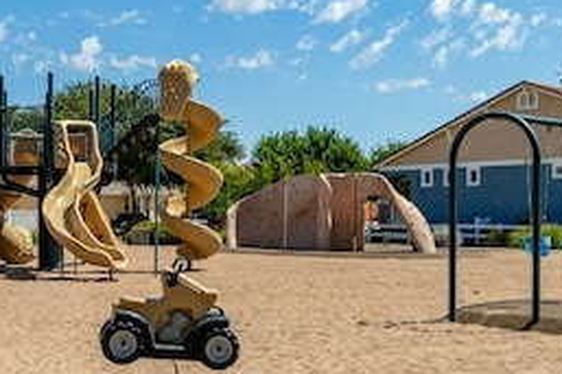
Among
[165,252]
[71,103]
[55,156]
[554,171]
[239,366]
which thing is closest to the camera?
[239,366]

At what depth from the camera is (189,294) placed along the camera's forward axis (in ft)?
32.6

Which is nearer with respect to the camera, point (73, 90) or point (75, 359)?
point (75, 359)

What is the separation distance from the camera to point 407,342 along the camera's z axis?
12.5 meters

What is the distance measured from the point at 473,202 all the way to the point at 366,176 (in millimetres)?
11458

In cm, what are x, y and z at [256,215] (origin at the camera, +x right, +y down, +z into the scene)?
(-92, 106, 3695)

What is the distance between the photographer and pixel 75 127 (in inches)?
1017

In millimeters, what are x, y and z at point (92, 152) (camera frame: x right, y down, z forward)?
(-4742, -888, 24693)

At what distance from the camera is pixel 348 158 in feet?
218

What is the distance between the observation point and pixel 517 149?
140 feet

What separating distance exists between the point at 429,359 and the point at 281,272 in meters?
13.8

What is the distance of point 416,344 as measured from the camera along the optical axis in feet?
40.3

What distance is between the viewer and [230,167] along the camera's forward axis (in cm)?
5911

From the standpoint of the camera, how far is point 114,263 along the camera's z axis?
2244 cm

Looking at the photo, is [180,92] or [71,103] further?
[71,103]

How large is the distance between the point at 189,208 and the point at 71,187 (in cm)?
1192

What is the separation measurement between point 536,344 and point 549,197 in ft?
99.8

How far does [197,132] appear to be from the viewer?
12217mm

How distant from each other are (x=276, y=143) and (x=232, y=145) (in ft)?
30.5

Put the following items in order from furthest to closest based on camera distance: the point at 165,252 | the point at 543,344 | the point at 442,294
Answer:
the point at 165,252, the point at 442,294, the point at 543,344

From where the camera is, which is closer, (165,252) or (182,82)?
(182,82)

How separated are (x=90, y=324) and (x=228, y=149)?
62.5 meters

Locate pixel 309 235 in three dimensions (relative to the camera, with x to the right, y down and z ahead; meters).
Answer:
(0.95, 1.69, 35.12)
